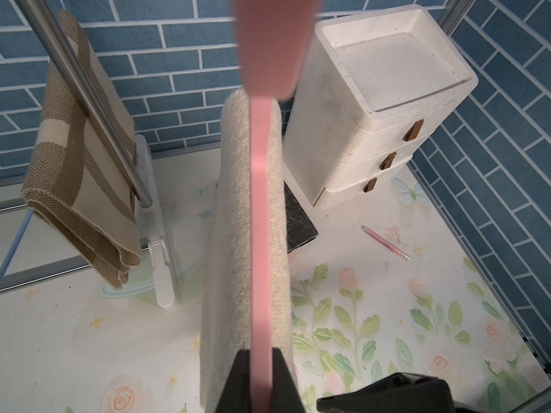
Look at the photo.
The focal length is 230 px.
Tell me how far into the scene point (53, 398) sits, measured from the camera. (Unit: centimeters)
about 32.4 cm

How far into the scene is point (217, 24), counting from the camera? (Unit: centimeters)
about 42.6 cm

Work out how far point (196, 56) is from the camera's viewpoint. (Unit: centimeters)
about 45.3 cm

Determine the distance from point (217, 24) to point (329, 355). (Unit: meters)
about 0.604 m

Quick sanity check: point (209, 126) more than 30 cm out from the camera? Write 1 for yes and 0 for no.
1

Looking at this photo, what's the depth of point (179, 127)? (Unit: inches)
about 22.2 in

